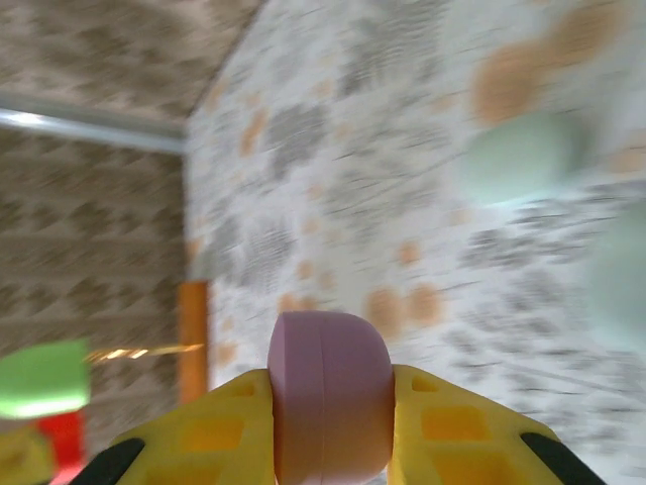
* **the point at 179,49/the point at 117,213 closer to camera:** The point at 179,49.
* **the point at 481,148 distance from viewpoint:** 8.1 inches.
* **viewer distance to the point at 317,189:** 14.9 inches.
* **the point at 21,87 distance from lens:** 25.7 inches.
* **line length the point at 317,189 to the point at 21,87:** 24.0 inches.
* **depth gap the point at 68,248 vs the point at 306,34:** 11.3 inches.
